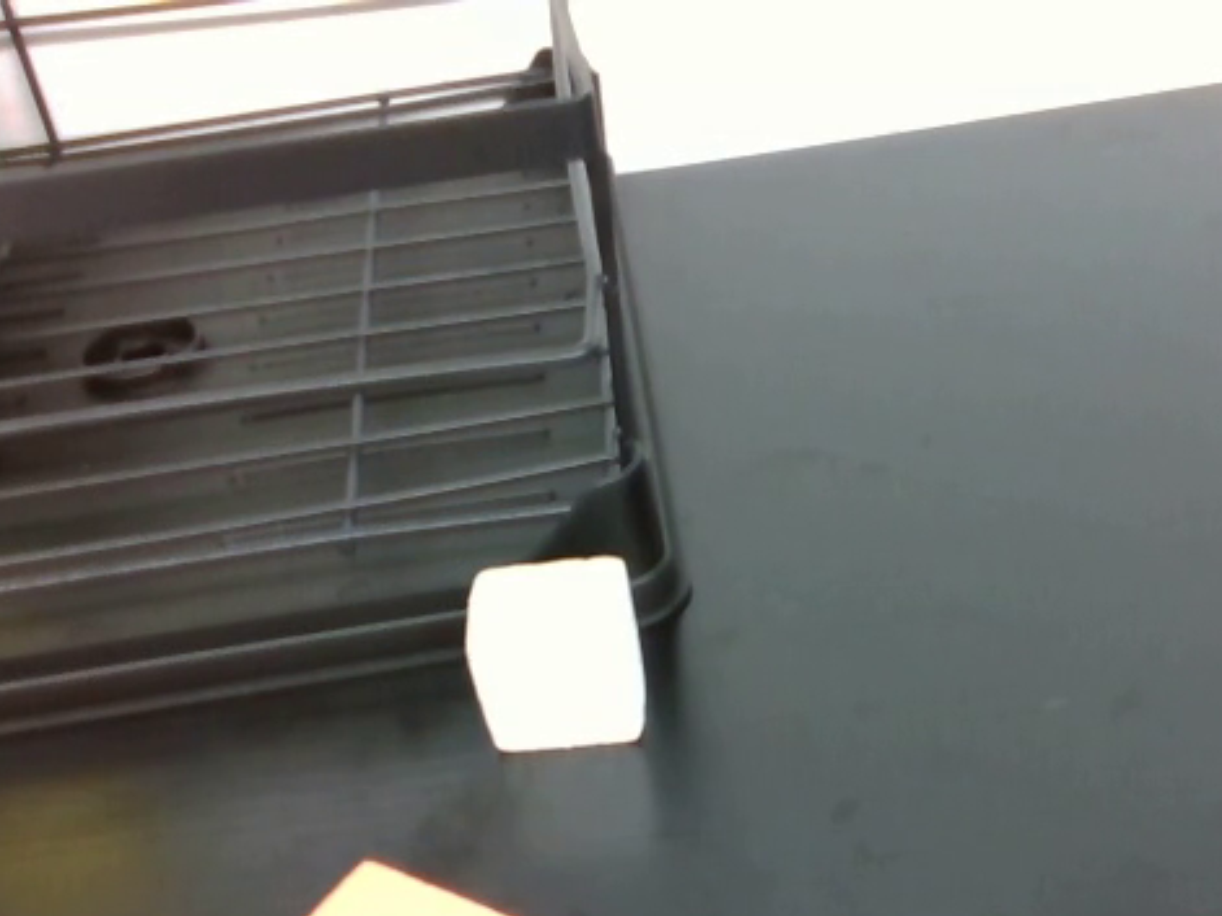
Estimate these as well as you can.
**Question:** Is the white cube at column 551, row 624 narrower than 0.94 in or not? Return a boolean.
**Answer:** false

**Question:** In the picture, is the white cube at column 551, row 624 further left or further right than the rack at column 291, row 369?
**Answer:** right

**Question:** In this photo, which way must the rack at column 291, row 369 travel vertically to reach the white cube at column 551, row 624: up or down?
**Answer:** down

